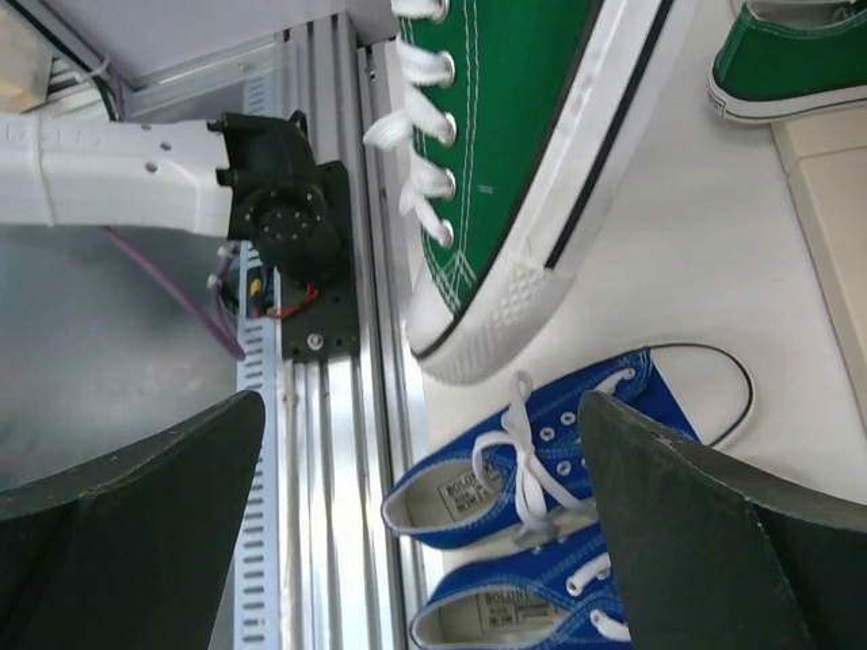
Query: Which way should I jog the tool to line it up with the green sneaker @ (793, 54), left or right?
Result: Right.
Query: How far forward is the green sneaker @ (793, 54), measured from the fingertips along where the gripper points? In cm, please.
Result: 28.3cm.
